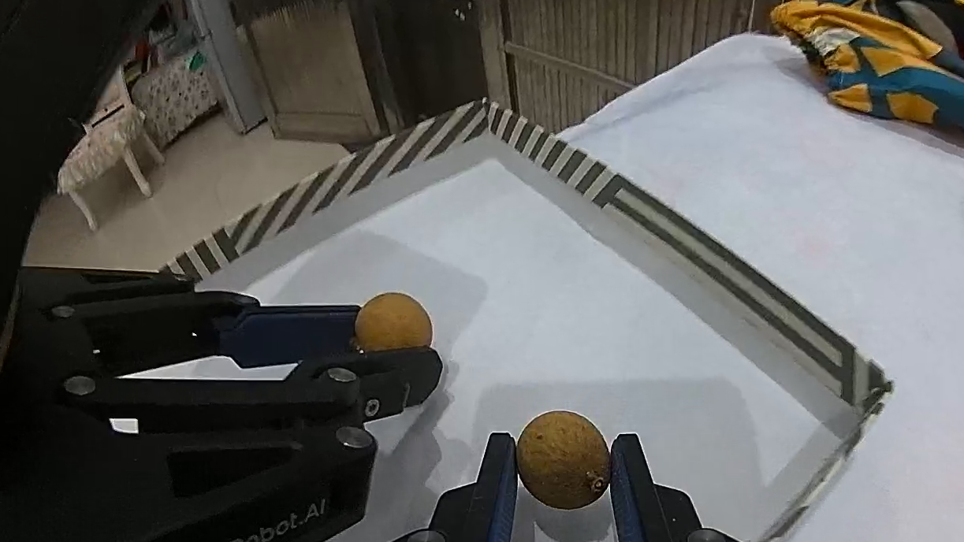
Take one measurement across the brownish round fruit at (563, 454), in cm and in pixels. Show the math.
Physical size ≈ 2.5 cm
Endpoints: (563, 411), (563, 508)
Size in the image = 508 − 411 = 97 px
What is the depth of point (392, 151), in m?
0.216
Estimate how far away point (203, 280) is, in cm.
18.6
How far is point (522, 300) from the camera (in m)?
0.190
